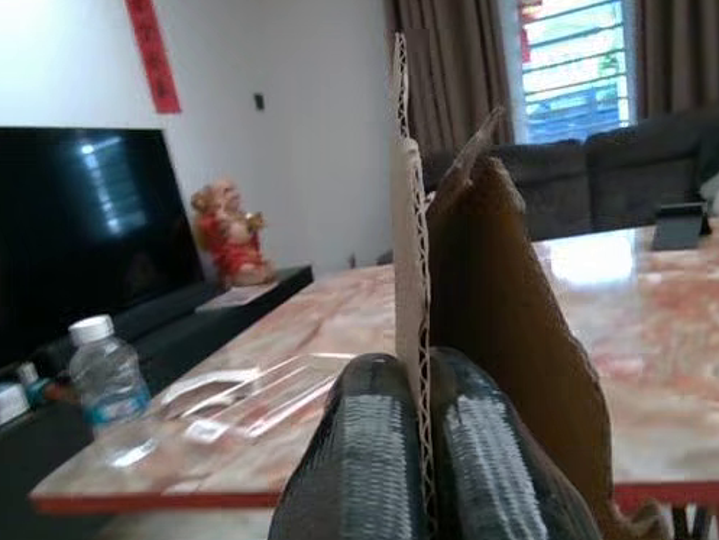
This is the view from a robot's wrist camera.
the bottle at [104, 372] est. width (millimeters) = 55
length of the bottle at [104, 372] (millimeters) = 133
